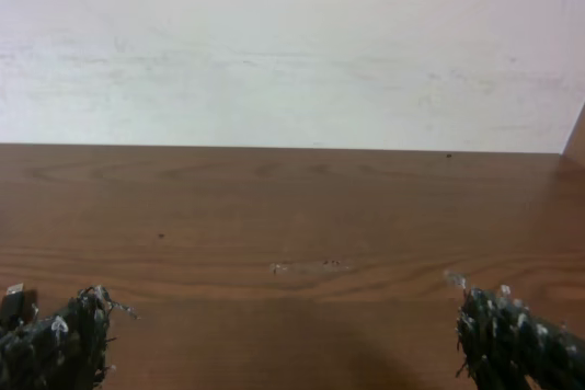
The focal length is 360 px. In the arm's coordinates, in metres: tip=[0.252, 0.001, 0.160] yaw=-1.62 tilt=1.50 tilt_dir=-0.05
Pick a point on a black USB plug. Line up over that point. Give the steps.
Black USB plug: at (9, 319)
Going straight down, the gripper lands: below the image
Offset right in the image ~ -0.207 m
Offset up in the image ~ 0.128 m
Image right, in the arm's axes = (cos(yaw), sin(yaw)) = (cos(-1.62), sin(-1.62)) = (-0.049, -0.999)
Image up, in the arm's axes = (-sin(yaw), cos(yaw)) = (0.999, -0.049)
Move = offset right * image right + offset up * image up = -0.207 * (-0.049, -0.999) + 0.128 * (0.999, -0.049) = (0.138, 0.201) m
Target = tip + move = (0.252, 0.001) + (0.138, 0.201) = (0.390, 0.202) m
Length of the move = sqrt(0.138**2 + 0.201**2) = 0.244 m
Already lined up (within 0.02 m)? 0.244 >= 0.02, so no
